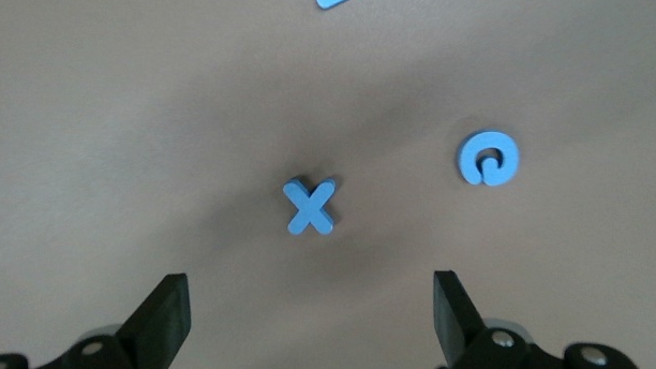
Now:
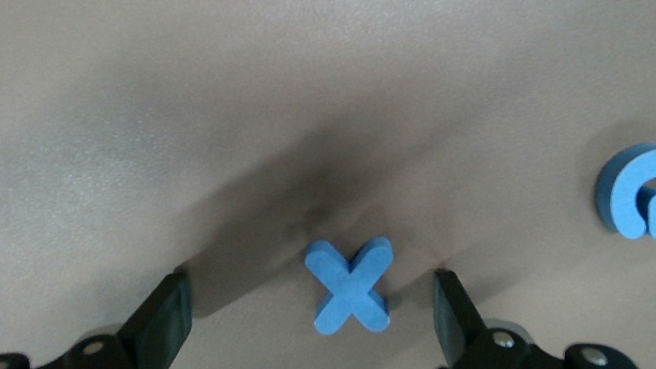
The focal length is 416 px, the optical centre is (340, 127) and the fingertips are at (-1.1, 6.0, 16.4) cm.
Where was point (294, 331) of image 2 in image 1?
[275, 233]
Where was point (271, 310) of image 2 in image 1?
[262, 218]
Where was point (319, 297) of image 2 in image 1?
[291, 213]
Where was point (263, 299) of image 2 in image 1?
[258, 212]
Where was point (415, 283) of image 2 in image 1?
[348, 207]
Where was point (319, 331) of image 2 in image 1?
[291, 232]
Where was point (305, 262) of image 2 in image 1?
[283, 189]
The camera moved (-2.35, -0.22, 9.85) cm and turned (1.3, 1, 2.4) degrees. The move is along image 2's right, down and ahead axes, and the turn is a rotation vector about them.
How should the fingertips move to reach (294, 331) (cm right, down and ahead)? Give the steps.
Same point in image 1: (275, 233)
Lens distortion: small
Without the rotation = (275, 233) rotated by (-1.3, -1, -2.4) degrees = (272, 246)
Disparity in y = 246 - 331 = -85 px
Pixels from centre = 246 - 127 = 119 px
Depth = (focal length × move down - pixels from centre × move ahead) / disparity = (416 × (-0.22) - 119 × 9.85) / (-85) = (-91.52 - 1172.15) / (-85) = -1263.67 / (-85) = 14.9 cm
Right of the camera = (x - centre x) × depth / focal length = (294 - 340) × 14.9 / 416 = -1.6 cm
Down from the camera = (y - centre y) × depth / focal length = (331 - 127) × 14.9 / 416 = 7.3 cm
Offset = (right, down, depth) - fingertips = (-1.6, 7.3, 14.9) - (-1.1, 6.0, 16.4) = (-0.5, 1.3, -1.5) cm
Between the fingers? maybe
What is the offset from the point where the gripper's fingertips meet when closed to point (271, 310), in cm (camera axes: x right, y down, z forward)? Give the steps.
Same point in image 1: (262, 218)
Lens distortion: small
Without the rotation = (262, 218) rotated by (-1.3, -1, -2.4) degrees = (258, 232)
Disparity in y = 232 - 310 = -78 px
Pixels from centre = 232 - 127 = 105 px
Depth = (focal length × move down - pixels from centre × move ahead) / disparity = (416 × (-0.22) - 105 × 9.85) / (-78) = (-91.52 - 1034.25) / (-78) = -1125.77 / (-78) = 14.4 cm
Right of the camera = (x - centre x) × depth / focal length = (271 - 340) × 14.4 / 416 = -2.4 cm
Down from the camera = (y - centre y) × depth / focal length = (310 - 127) × 14.4 / 416 = 6.3 cm
Offset = (right, down, depth) - fingertips = (-2.4, 6.3, 14.4) - (-1.1, 6.0, 16.4) = (-1.3, 0.3, -2.0) cm
Between the fingers? yes
